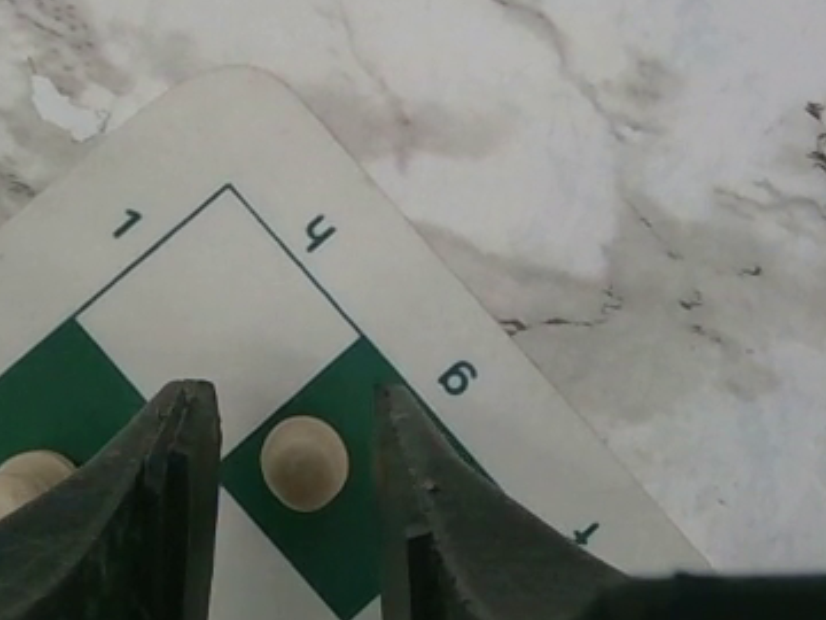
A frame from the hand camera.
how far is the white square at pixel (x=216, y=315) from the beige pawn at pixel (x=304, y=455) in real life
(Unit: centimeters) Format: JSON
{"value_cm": 3.0}

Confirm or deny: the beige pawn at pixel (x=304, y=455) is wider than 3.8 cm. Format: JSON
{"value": false}

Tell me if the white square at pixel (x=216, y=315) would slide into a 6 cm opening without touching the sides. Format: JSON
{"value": true}

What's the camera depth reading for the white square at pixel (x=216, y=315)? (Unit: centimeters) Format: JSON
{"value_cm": 18.3}

